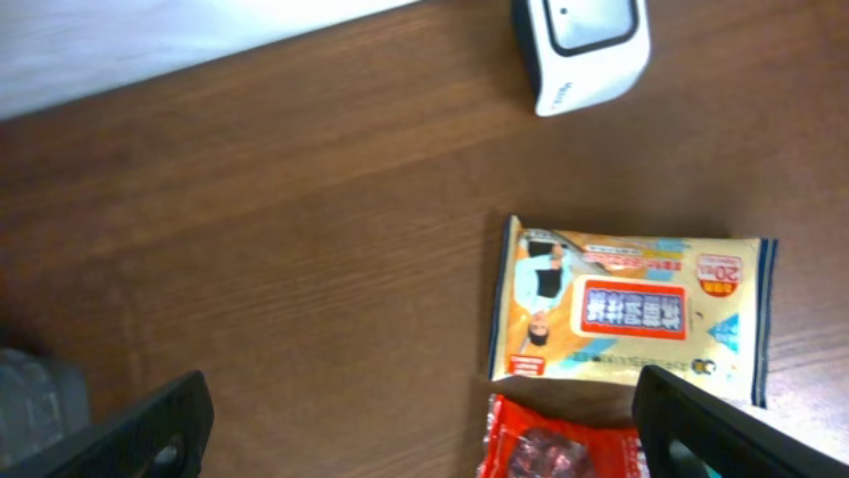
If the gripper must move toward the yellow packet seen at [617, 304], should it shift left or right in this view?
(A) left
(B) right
B
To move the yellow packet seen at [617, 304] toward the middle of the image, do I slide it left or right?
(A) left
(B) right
A
